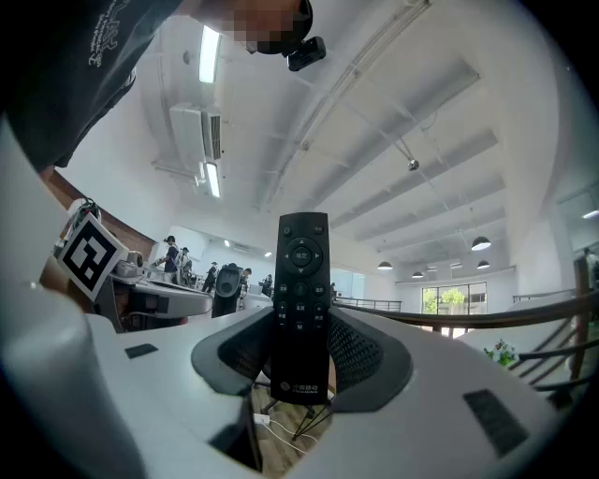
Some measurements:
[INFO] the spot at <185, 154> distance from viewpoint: 95.5 in.
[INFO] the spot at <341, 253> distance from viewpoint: 237.6 in.
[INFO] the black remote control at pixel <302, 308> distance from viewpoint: 3.9 in.
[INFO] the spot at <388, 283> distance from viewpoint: 241.5 in.
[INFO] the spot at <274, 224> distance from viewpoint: 202.4 in.
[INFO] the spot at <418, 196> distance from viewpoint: 126.2 in.
